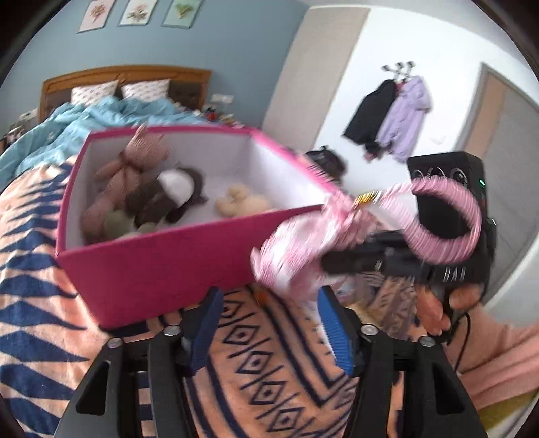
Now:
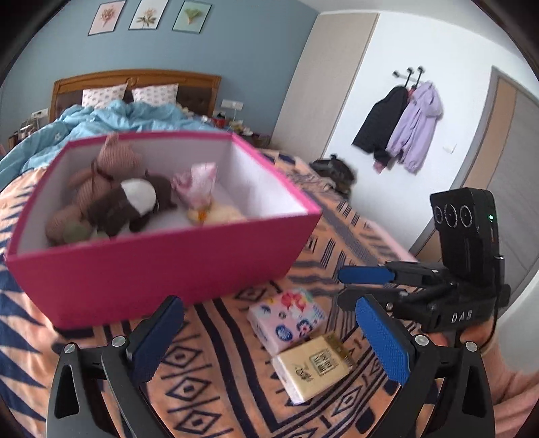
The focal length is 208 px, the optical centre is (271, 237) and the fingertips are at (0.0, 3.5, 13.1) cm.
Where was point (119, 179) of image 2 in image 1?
[150, 170]
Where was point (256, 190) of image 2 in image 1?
[280, 181]
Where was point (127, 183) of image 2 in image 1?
[164, 174]
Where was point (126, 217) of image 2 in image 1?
[164, 209]
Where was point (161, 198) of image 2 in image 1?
[195, 190]
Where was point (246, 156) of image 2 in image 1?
[266, 149]
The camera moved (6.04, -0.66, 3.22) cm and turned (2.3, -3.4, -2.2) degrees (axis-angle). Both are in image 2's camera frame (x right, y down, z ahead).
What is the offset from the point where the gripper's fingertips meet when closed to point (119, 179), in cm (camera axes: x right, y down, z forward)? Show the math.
Same point in image 1: (150, 170)
Lens distortion: too large to triangulate
Depth ≈ 22.8 cm
Right of the camera ≈ -21.5 cm
Down from the camera ≈ -8.3 cm
From the fingertips = (right, down, depth) − fingertips = (-21.5, -8.3, 22.8) − (0.0, 3.5, 13.1) = (-21.5, -11.8, 9.7) cm
Between the fingers? no
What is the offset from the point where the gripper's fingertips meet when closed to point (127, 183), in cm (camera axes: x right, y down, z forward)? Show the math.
Same point in image 1: (164, 174)
Lens distortion: too large to triangulate
Depth ≈ 19.2 cm
Right of the camera ≈ -16.6 cm
Down from the camera ≈ -6.2 cm
From the fingertips = (right, down, depth) − fingertips = (-16.6, -6.2, 19.2) − (0.0, 3.5, 13.1) = (-16.6, -9.7, 6.1) cm
Between the fingers? no
